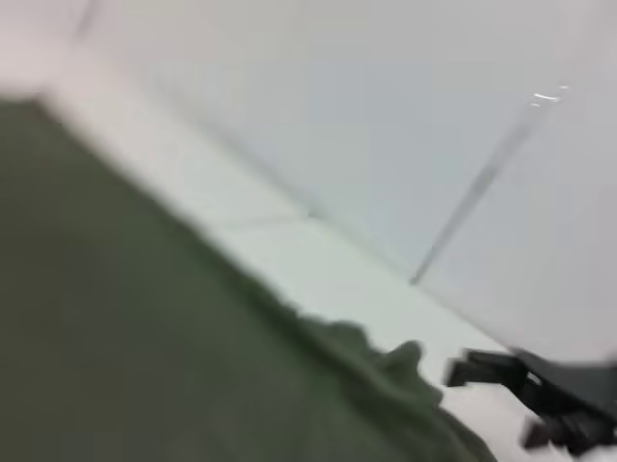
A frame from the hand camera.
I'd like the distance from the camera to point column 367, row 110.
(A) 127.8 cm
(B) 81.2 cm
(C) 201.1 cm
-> (B) 81.2 cm
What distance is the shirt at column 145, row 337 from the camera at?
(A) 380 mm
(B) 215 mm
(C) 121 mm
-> (A) 380 mm
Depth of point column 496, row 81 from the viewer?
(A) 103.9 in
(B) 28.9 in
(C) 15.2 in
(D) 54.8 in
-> (B) 28.9 in
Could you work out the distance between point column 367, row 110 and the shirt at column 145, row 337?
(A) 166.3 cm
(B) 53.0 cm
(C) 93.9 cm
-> (B) 53.0 cm
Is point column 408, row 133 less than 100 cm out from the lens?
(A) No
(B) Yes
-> (B) Yes
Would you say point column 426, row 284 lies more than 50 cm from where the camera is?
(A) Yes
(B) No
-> (A) Yes
